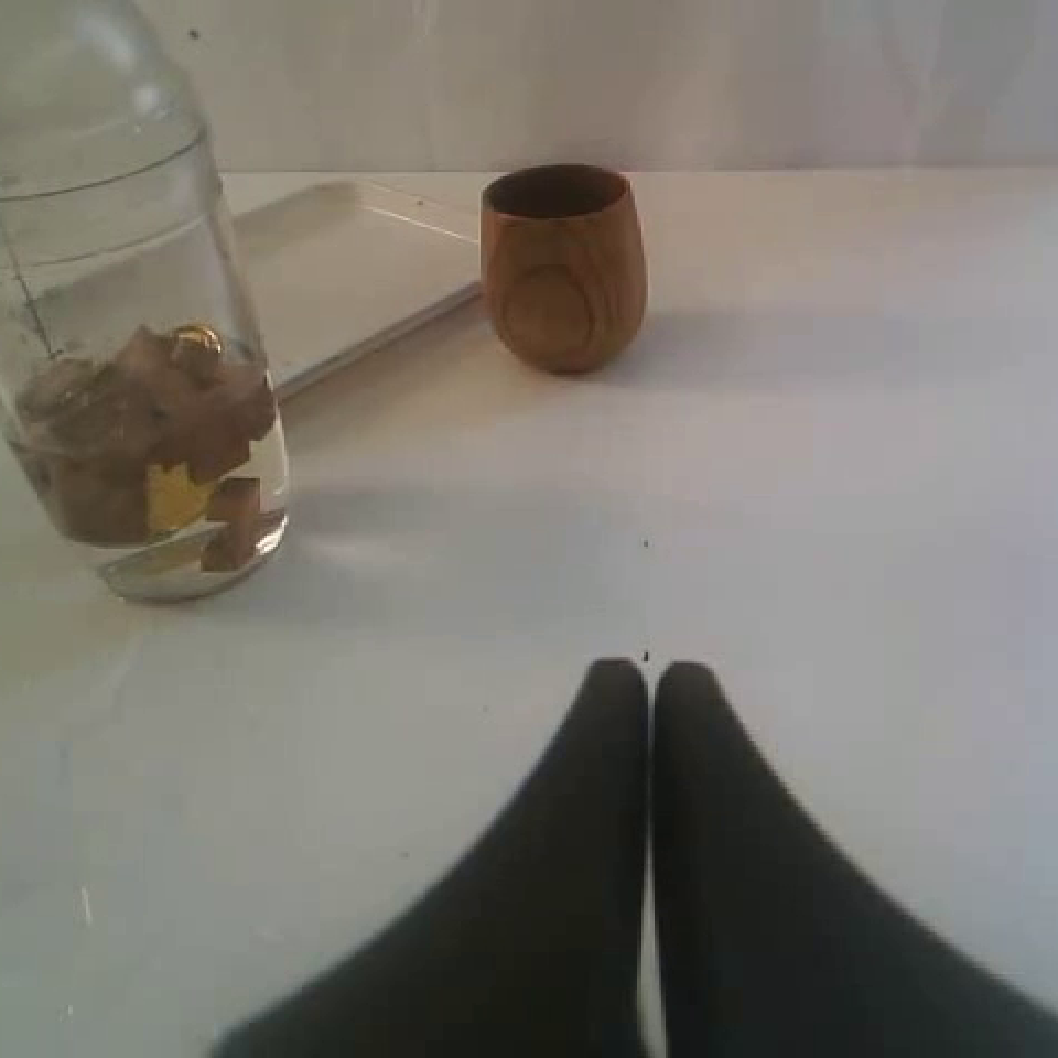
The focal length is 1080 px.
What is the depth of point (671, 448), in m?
0.47
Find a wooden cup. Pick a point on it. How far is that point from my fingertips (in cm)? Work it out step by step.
Where the fingertips would meet: at (648, 788), depth ≈ 12.0 cm
Wooden cup: at (560, 232), depth ≈ 47.1 cm
Forward = object depth - fingertip depth = 47.1 - 12.0 = 35.1 cm
Right of the fingertips ≈ -3.3 cm
Down from the fingertips ≈ -14.3 cm
Straight-line distance = √(forward² + right² + down²) = √(35.1² + (-3.3)² + (-14.3)²) = 38.0 cm
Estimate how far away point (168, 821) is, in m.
0.32
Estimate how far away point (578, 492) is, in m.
0.44
